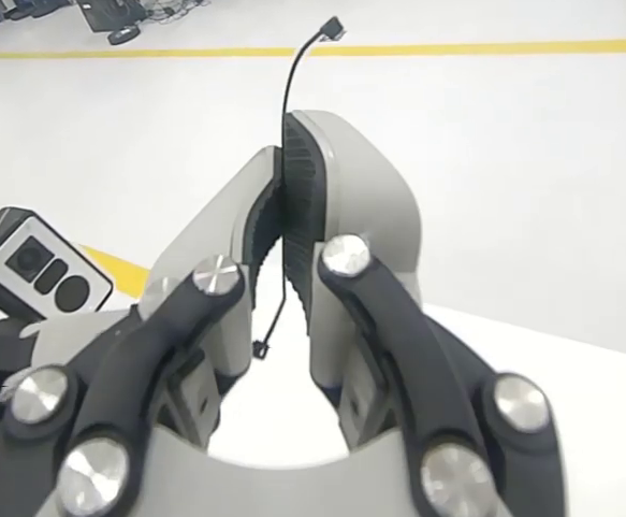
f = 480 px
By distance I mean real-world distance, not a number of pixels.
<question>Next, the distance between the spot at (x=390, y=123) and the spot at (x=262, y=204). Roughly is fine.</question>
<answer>approximately 6 feet</answer>
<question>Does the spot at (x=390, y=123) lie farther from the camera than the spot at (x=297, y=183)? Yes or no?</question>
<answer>yes</answer>
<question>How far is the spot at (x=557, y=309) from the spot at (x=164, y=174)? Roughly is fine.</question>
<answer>approximately 5 feet</answer>
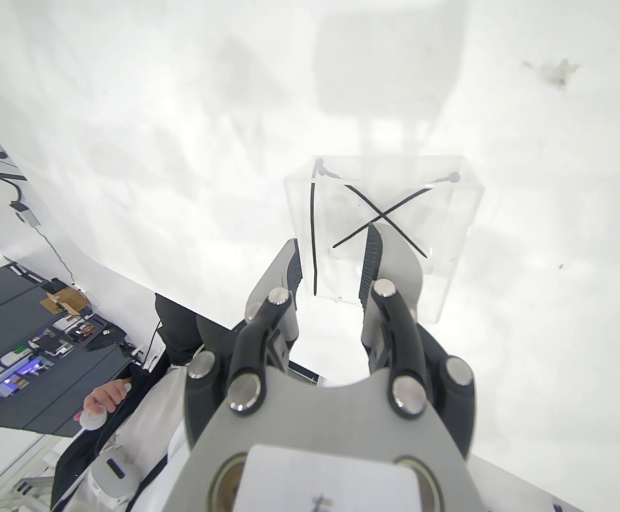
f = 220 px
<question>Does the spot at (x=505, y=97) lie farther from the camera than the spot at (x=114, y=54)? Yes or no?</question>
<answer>no</answer>
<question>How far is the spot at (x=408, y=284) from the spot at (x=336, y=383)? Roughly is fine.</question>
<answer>approximately 1 foot</answer>
